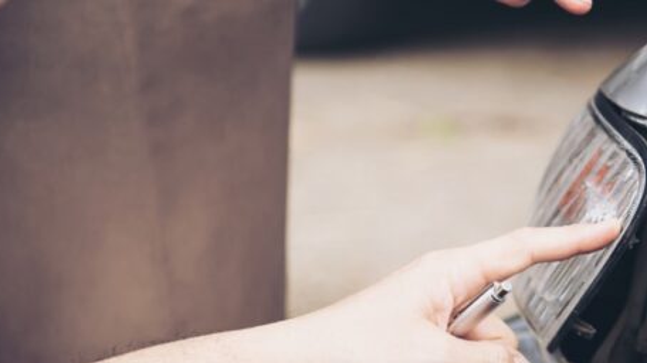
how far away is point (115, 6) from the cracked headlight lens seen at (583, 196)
about 1.4 feet
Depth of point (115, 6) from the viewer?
about 4.5 feet
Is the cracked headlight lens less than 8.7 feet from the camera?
yes
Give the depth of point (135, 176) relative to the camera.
about 4.7 feet
